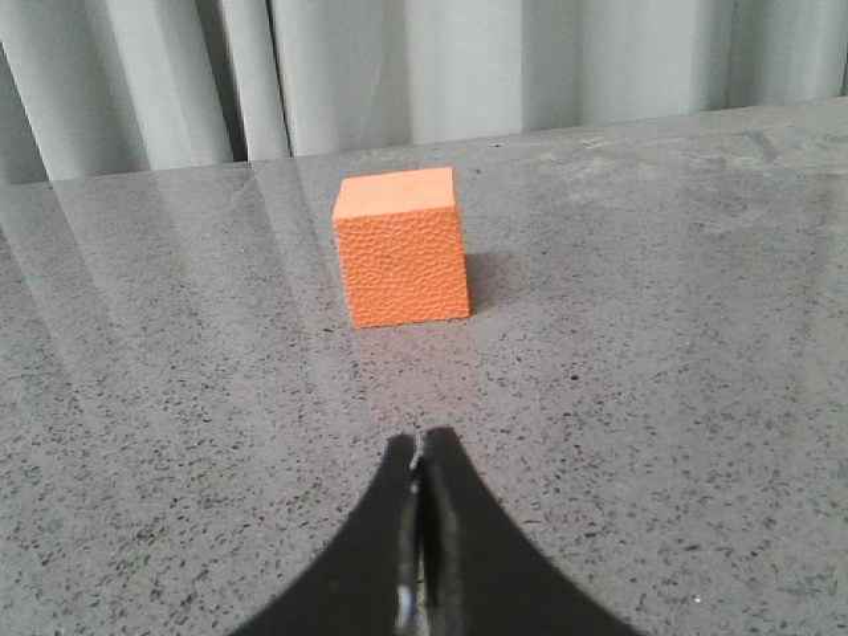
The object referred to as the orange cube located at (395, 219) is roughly 8.2 cm long.
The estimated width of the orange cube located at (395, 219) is 5.8 cm.
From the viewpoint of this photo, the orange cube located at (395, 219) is 29.8 cm away.
